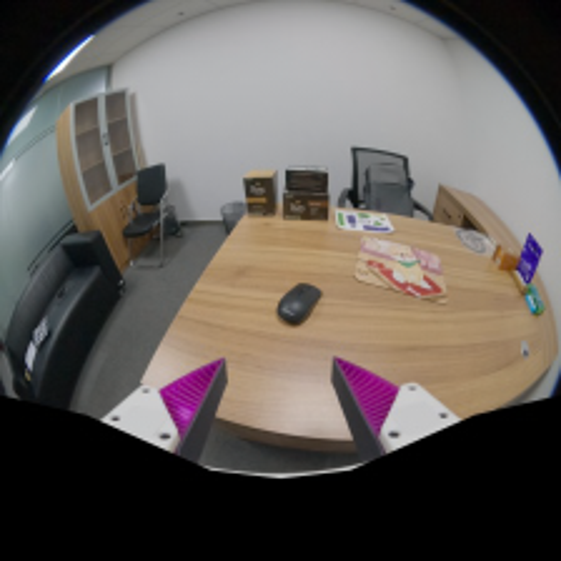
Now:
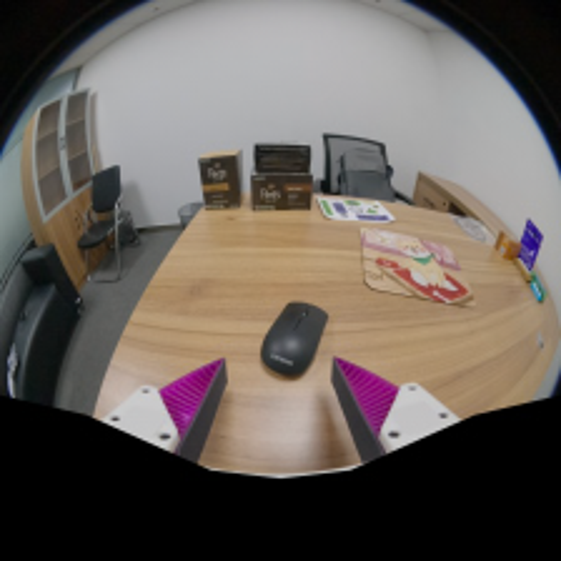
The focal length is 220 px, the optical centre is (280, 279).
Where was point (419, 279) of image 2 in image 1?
[398, 277]
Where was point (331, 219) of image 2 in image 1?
[342, 229]
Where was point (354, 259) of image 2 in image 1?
[351, 259]
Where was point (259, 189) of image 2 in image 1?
[289, 203]
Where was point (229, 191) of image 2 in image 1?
[266, 203]
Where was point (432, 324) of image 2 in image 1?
[399, 309]
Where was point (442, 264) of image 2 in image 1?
[425, 268]
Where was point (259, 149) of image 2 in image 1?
[289, 173]
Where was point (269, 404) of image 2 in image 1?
[277, 338]
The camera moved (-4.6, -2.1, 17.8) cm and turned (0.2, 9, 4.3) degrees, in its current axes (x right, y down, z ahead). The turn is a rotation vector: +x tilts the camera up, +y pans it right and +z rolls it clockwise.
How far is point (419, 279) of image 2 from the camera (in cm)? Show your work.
Match in image 1: (398, 277)
Lens distortion: too large to triangulate
Estimated depth ≈ 34.7 cm
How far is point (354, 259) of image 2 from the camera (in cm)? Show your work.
Match in image 1: (351, 259)
Lens distortion: small
Without the rotation = (351, 259) rotated by (-0.2, -9, -4.3) degrees = (313, 257)
Parallax in x = 313 - 354 = -41 px
Pixels from centre = 313 - 280 = 33 px
Depth = (focal length · move right - pixels from centre · move ahead) / parallax = (220 · (-4.6) - 33 · 17.8) / (-41) = (-1012 - 587.4) / (-41) = -1599.4 / (-41) = 39.0 cm
